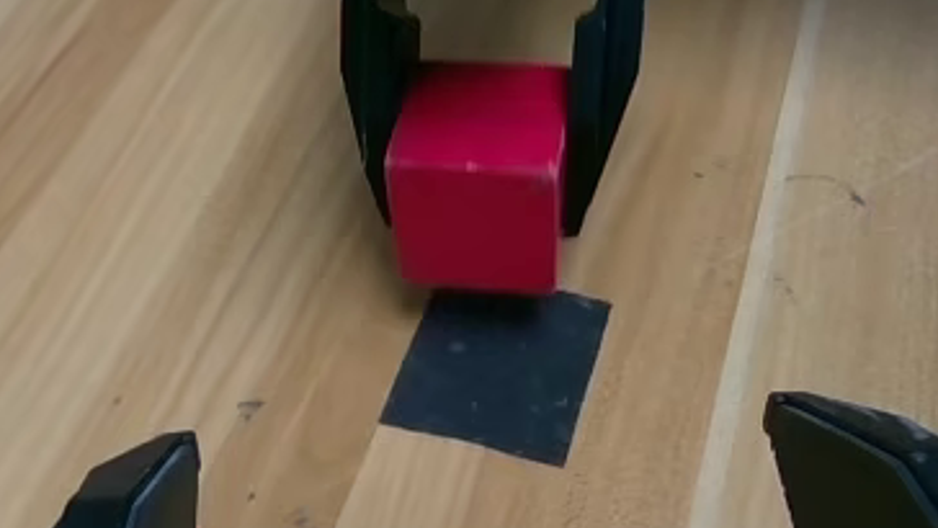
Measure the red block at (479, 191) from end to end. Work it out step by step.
Real span ~ 5.8 cm
Opposite edges: (479, 63), (479, 292)
Span in pixels = 292 - 63 = 229 px
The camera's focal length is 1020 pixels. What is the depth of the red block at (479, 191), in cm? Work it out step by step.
Depth = focal length * real span / span in pixels = 1020 * 5.8 / 229 = 25.8 cm
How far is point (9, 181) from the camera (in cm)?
33.7
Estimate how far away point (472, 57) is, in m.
0.34
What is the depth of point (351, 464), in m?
0.26
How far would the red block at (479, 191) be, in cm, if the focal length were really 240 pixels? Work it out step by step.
Depth = focal length * real span / span in pixels = 240 * 5.8 / 229 = 6.1 cm
